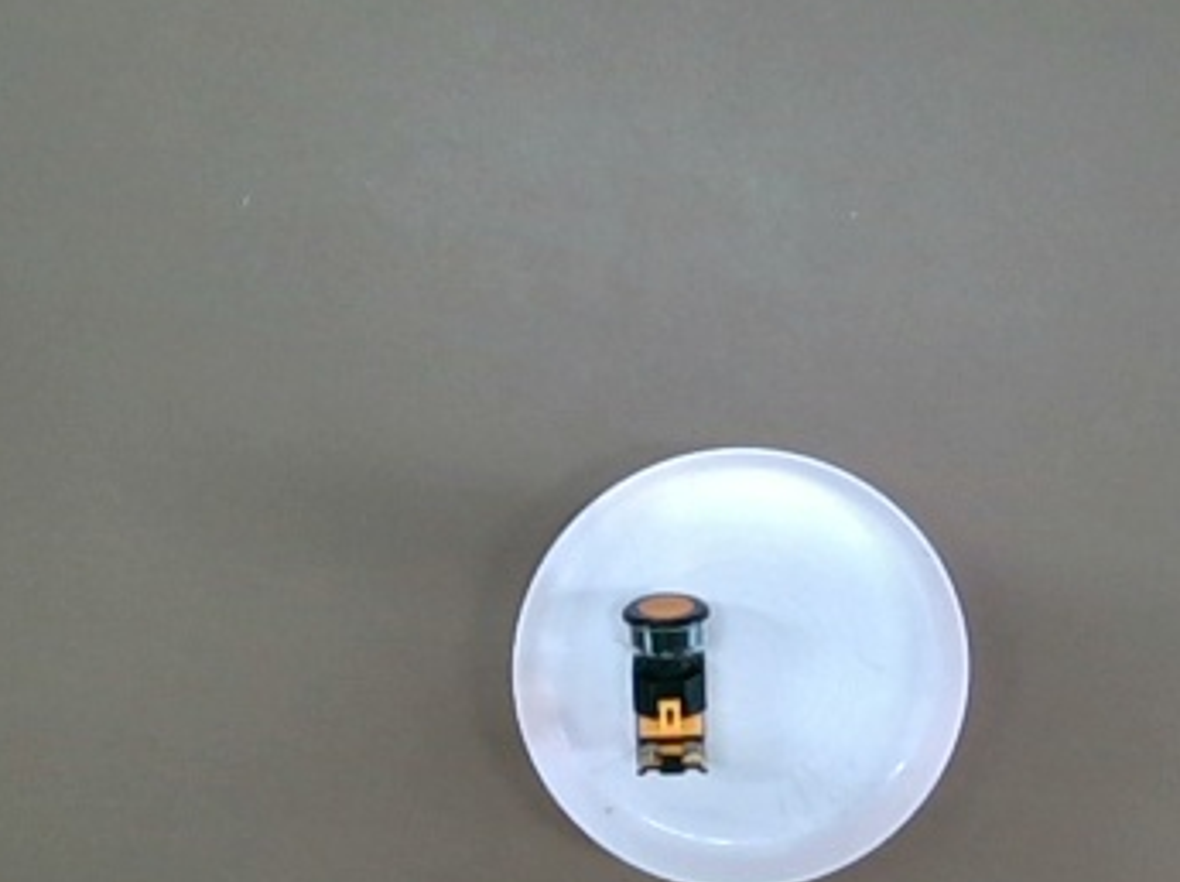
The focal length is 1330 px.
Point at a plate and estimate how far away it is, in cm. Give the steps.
Location: (836, 658)
Endpoints: (582, 511), (899, 828)
Span in the image = √((899 - 582)² + (828 - 511)²) = 448 px
Real span ≈ 18.7 cm
Depth = focal length · real span / span in the image = 1330 · 18.7 / 448 = 55.5 cm
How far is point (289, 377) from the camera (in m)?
0.54
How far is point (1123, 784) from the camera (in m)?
0.56
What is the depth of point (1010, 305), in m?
0.53
